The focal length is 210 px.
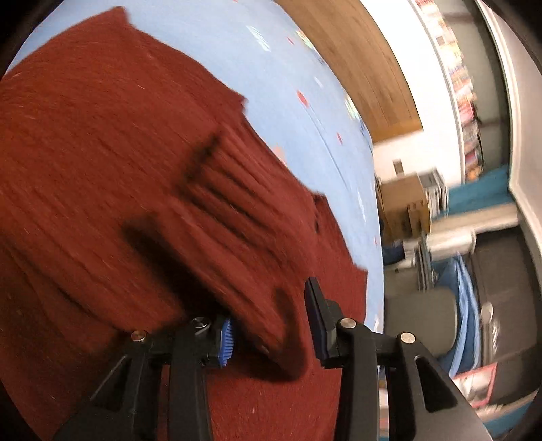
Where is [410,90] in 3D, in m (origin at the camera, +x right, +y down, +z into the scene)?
(1.036, -1.034, 1.048)

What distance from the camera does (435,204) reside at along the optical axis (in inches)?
58.37

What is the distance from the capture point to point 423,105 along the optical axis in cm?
109.6

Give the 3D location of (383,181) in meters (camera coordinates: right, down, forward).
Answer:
(1.095, -0.465, 1.814)

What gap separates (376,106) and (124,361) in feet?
5.74

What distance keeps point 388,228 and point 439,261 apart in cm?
68.1

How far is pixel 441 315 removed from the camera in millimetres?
742

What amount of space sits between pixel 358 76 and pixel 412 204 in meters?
1.09

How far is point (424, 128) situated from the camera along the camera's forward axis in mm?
1244

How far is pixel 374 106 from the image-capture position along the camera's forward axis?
1242 millimetres

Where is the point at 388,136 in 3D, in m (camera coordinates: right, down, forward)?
(0.954, -0.752, 1.402)

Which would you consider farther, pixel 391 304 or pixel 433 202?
pixel 433 202

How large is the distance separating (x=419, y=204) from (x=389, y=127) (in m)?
0.67

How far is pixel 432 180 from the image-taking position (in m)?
1.44

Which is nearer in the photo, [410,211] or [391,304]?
[391,304]

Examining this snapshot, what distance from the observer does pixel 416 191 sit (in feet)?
4.88

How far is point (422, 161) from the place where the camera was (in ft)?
4.89

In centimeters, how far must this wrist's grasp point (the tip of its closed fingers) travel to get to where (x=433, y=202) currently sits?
200.3

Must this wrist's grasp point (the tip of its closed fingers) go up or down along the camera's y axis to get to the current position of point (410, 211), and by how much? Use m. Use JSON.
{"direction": "up", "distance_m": 0.177}

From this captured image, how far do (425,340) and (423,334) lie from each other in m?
0.04

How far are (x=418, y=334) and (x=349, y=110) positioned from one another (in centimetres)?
135.9

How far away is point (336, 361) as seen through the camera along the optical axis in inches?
2.48

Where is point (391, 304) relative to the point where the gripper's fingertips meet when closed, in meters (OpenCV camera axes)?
(0.679, 0.394, 0.861)
